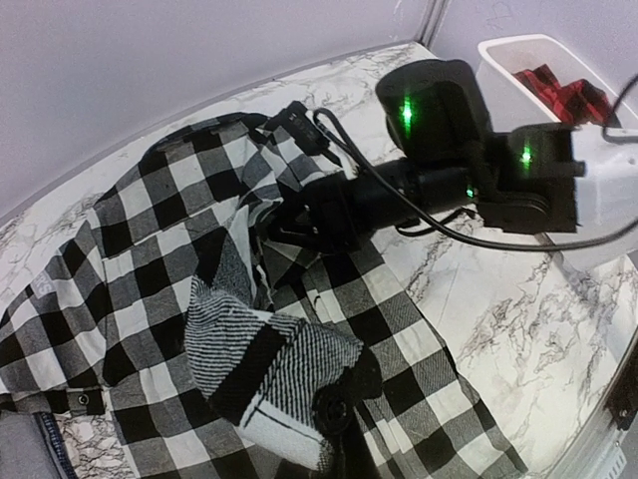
the point at (135,395) range from camera: 10.9 in
closer to viewer the point at (268,411) vs the point at (58,367): the point at (268,411)
lens-to-point at (70,332) distance: 11.4 in
3D dist the point at (396,425) to the point at (58,367): 13.9 in
